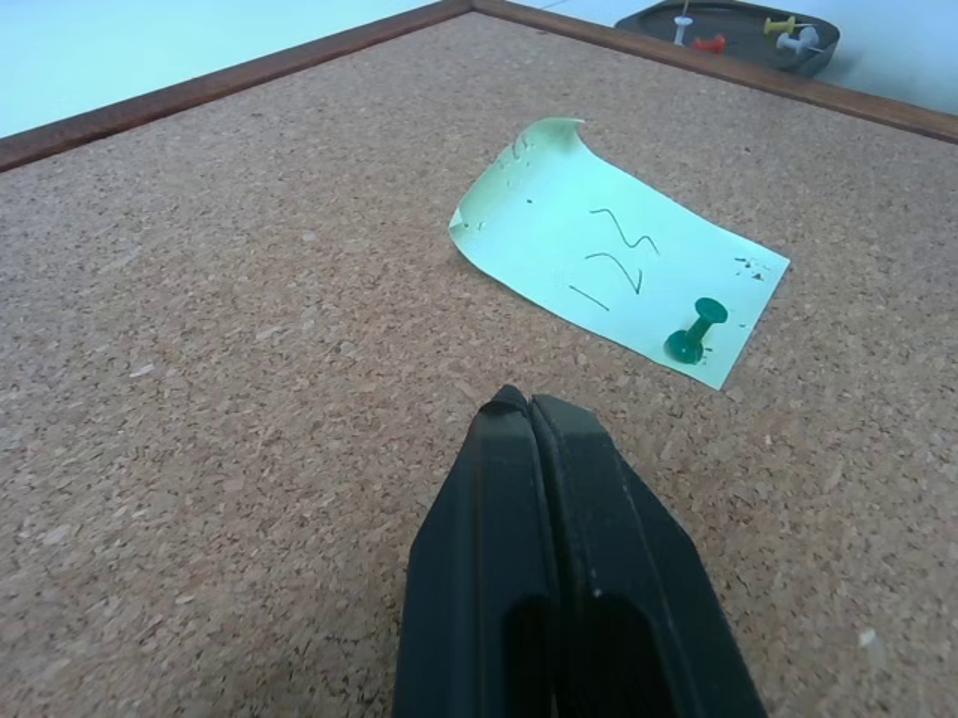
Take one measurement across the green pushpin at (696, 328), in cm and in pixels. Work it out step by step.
Actual size ≈ 1.5 cm
Opposite edges: (677, 360), (715, 300)
Apparent size = √((715 - 677)² + (360 - 300)²) = 71 px
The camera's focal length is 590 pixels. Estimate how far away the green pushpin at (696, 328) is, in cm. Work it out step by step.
Depth = focal length × actual size / apparent size = 590 × 1.5 / 71 = 12.5 cm
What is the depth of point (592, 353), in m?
0.124
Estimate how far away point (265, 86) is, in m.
0.218
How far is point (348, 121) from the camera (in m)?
0.197
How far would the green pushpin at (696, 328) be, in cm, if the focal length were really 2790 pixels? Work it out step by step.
Depth = focal length × actual size / apparent size = 2790 × 1.5 / 71 = 58.9 cm
